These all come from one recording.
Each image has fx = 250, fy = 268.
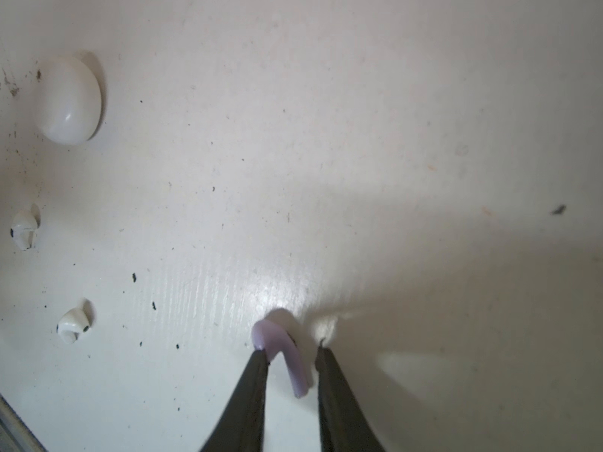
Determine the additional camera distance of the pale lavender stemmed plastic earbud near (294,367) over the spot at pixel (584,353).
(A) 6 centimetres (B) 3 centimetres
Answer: (B)
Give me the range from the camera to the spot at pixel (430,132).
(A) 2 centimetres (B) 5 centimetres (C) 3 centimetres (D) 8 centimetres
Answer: (D)
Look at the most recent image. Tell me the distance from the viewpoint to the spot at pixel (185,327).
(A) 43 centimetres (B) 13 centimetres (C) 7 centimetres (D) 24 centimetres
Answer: (B)
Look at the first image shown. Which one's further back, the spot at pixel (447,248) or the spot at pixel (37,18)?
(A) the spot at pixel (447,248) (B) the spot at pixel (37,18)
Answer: (B)
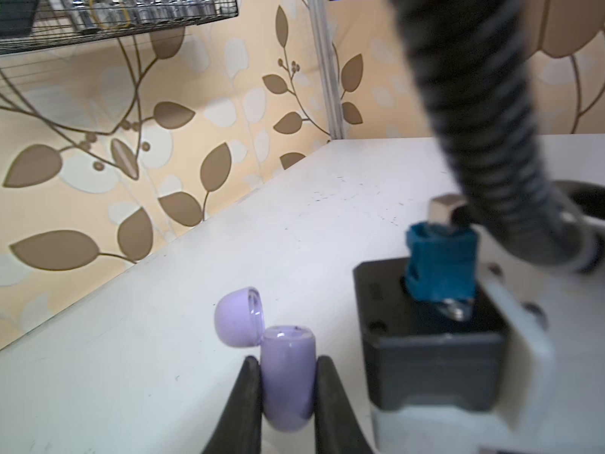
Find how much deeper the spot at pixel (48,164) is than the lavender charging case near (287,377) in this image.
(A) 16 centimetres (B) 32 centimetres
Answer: (B)
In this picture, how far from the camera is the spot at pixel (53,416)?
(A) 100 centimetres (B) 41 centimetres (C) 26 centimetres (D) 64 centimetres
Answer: (C)
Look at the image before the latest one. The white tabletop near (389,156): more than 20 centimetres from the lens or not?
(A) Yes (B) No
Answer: (B)
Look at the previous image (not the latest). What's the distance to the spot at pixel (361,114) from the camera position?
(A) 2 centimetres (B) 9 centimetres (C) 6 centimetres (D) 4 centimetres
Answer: (B)
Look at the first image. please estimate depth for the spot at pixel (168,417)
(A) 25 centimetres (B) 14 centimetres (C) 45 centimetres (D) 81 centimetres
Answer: (B)
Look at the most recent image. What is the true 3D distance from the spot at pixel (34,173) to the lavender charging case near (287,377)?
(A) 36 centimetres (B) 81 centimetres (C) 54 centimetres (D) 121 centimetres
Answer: (C)
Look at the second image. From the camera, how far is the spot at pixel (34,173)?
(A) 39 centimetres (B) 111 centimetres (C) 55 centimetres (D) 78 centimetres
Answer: (A)
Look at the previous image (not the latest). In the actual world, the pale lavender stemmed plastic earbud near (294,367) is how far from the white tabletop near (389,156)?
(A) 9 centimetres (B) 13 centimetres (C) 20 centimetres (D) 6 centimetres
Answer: (A)
